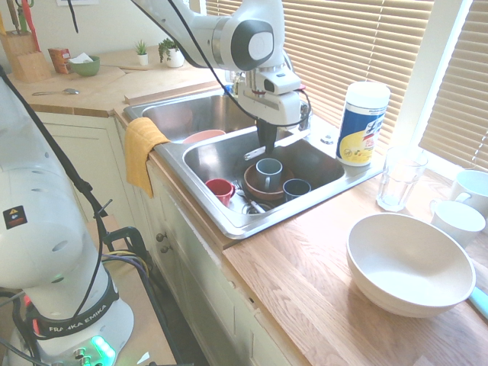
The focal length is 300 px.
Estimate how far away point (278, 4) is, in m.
0.56
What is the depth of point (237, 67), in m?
0.54
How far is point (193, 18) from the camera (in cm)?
56.0
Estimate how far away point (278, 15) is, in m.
0.57
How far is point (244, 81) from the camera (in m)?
0.71
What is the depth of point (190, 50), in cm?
57.8
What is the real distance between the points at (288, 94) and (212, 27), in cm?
19.1
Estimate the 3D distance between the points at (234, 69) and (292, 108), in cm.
14.2
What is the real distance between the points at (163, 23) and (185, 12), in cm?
5.2
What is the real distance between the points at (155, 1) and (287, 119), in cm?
31.3
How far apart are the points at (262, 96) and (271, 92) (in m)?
0.06
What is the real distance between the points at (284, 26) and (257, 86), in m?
0.12
